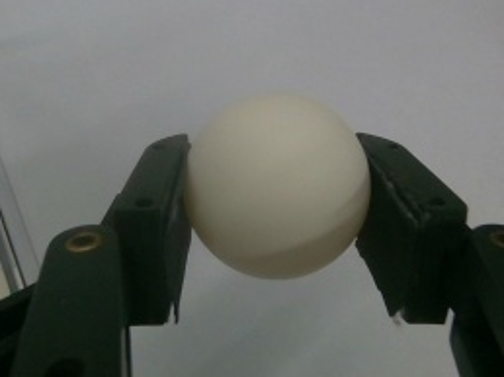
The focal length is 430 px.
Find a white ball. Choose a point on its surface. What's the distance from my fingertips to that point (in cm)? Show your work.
Where the fingertips would meet: at (266, 170), depth ≈ 11.4 cm
White ball: at (278, 188), depth ≈ 7.1 cm
Forward = object depth - fingertip depth = 7.1 - 11.4 = -4.3 cm
Right of the fingertips ≈ -0.2 cm
Down from the fingertips ≈ 0.0 cm
Straight-line distance = sqrt(forward^2 + right^2 + down^2) = sqrt((-4.3)^2 + (-0.2)^2 + 0.0^2) = 4.3 cm
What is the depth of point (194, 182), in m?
0.079
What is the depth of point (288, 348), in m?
0.169
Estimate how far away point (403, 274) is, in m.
0.066
